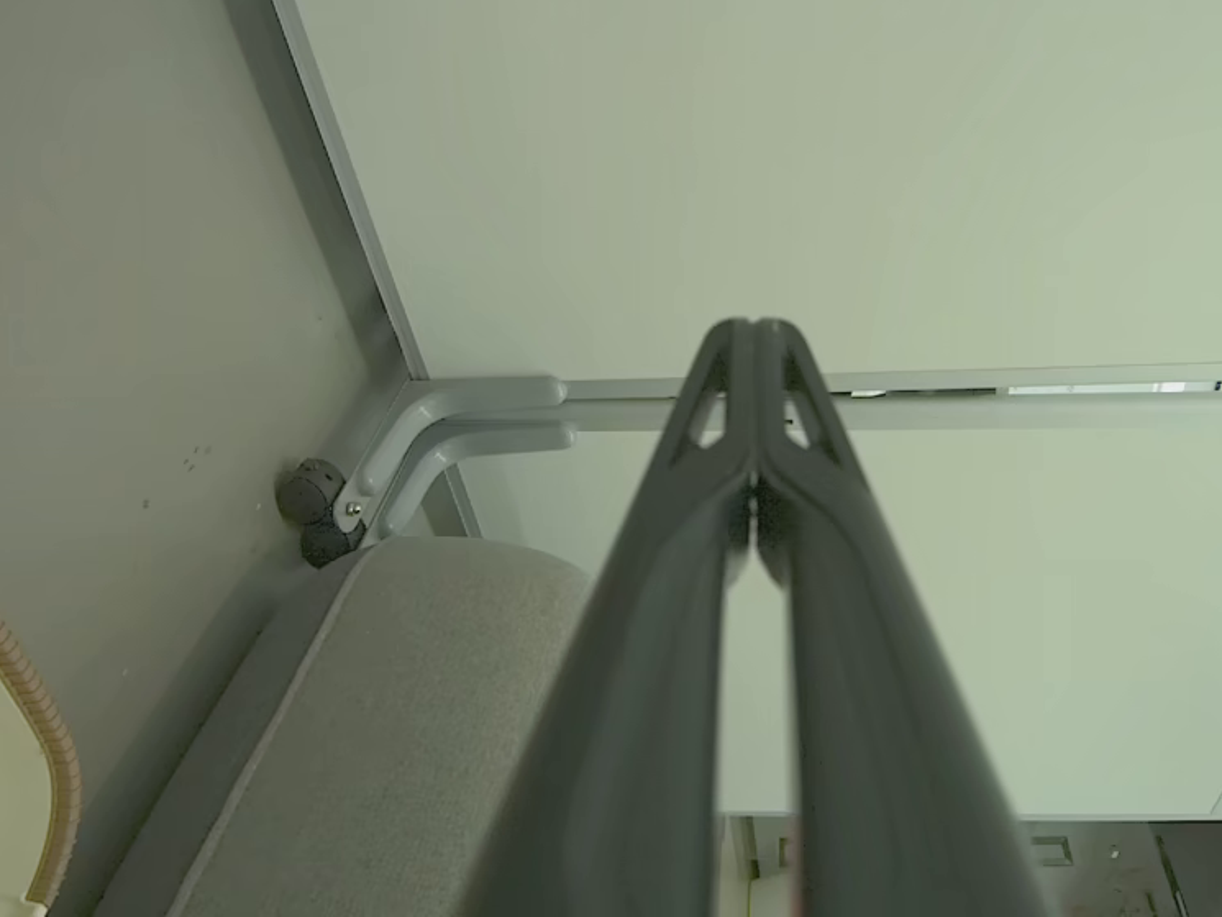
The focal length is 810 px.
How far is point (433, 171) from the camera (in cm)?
82.9
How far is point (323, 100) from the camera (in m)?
0.790
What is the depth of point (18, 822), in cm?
39.6
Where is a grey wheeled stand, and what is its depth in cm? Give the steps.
Pixel: (353, 509)
Opposite edges: (285, 517), (554, 380)
Size in the image = √((554 − 285)² + (517 − 380)²) = 302 px
True size ≈ 32.5 cm
Distance from the camera = focal length × true size ÷ size in the image = 810 × 32.5 ÷ 302 = 87.2 cm
